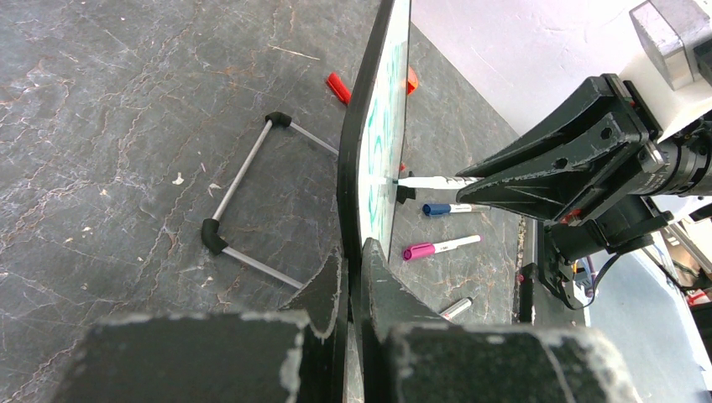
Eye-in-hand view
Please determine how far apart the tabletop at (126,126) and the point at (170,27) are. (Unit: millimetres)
approximately 124 mm
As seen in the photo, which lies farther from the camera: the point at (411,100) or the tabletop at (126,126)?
the point at (411,100)
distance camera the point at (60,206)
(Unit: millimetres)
approximately 207 mm
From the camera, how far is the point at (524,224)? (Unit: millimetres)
approximately 559 mm
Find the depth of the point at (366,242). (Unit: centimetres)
approximately 13.8 cm
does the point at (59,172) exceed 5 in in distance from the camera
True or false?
true
